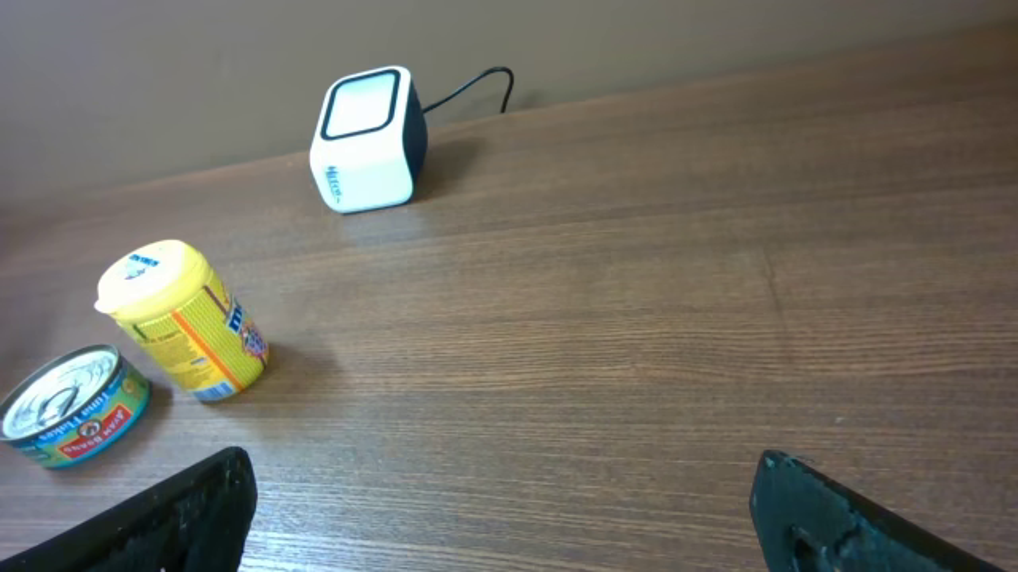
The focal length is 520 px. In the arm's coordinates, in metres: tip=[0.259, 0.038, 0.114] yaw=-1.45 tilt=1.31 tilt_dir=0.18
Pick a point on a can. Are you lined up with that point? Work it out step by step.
Can: pixel (72, 407)
Where the gripper would land if lowered straight down: below the image
Error right in the image: about -0.288 m
Error up in the image: about 0.134 m
Image right, in the arm's axes = (cos(yaw), sin(yaw)) = (cos(-1.45), sin(-1.45)) = (0.121, -0.993)
Image up, in the arm's axes = (-sin(yaw), cos(yaw)) = (0.993, 0.121)
Move = error right * image right + error up * image up = -0.288 * (0.121, -0.993) + 0.134 * (0.993, 0.121) = (0.098, 0.302) m
New position = tip + move = (0.259, 0.038) + (0.098, 0.302) = (0.357, 0.340) m
Distance to move = sqrt(0.098^2 + 0.302^2) = 0.318 m
Lined up (within 0.02 m)? 0.318 >= 0.02, so no
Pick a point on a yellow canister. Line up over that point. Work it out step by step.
Yellow canister: pixel (167, 301)
Where the gripper would land if lowered straight down: below the image
Error right in the image: about -0.199 m
Error up in the image: about 0.154 m
Image right, in the arm's axes = (cos(yaw), sin(yaw)) = (cos(-1.45), sin(-1.45)) = (0.121, -0.993)
Image up, in the arm's axes = (-sin(yaw), cos(yaw)) = (0.993, 0.121)
Move = error right * image right + error up * image up = -0.199 * (0.121, -0.993) + 0.154 * (0.993, 0.121) = (0.129, 0.216) m
New position = tip + move = (0.259, 0.038) + (0.129, 0.216) = (0.388, 0.254) m
Distance to move = sqrt(0.129^2 + 0.216^2) = 0.252 m
Lined up to begin with (within 0.02 m)? 0.252 >= 0.02, so no
